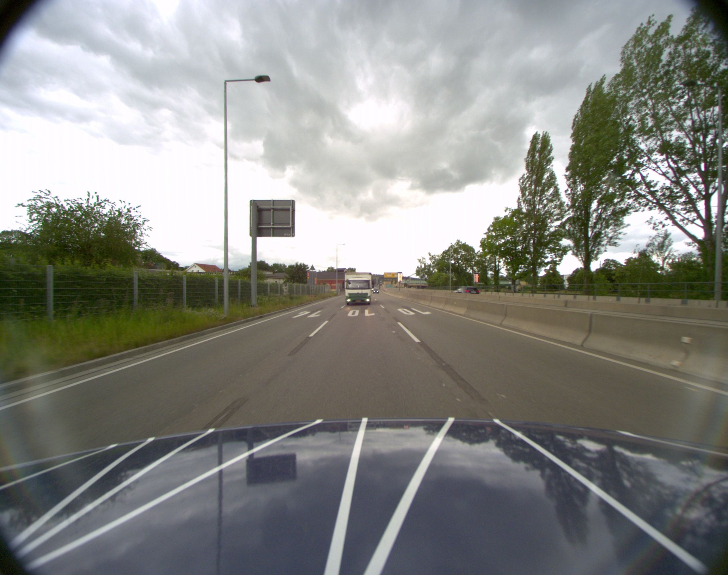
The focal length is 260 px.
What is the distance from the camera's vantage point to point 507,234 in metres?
34.2

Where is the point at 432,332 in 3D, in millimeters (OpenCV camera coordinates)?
(2349, 1471, 8948)

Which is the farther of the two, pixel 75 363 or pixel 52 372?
pixel 75 363

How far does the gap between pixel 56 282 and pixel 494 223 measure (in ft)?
135

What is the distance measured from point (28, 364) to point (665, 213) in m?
30.6

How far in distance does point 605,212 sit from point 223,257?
2943 centimetres

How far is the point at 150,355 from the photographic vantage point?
6.76 m

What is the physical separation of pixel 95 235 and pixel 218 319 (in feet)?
79.6

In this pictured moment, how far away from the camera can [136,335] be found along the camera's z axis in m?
7.04

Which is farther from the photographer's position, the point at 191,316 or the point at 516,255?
the point at 516,255

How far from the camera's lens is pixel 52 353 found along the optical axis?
555cm

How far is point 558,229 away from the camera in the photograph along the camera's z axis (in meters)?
28.7

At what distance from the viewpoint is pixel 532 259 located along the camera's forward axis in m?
31.3

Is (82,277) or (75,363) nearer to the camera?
(75,363)

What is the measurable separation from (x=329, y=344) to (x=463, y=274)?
56906mm

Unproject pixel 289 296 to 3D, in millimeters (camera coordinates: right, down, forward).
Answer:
(-8047, 641, 26943)

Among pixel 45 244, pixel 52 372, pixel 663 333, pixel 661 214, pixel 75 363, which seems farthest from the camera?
pixel 45 244

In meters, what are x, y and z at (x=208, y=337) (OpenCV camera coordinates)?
(-5.64, 1.68, 9.19)

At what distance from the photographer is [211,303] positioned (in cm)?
1582

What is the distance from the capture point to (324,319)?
13.8m

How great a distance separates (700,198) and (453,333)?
852 inches

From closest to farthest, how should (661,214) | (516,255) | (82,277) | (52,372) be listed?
(52,372) → (82,277) → (661,214) → (516,255)

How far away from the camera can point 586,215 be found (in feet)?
78.1
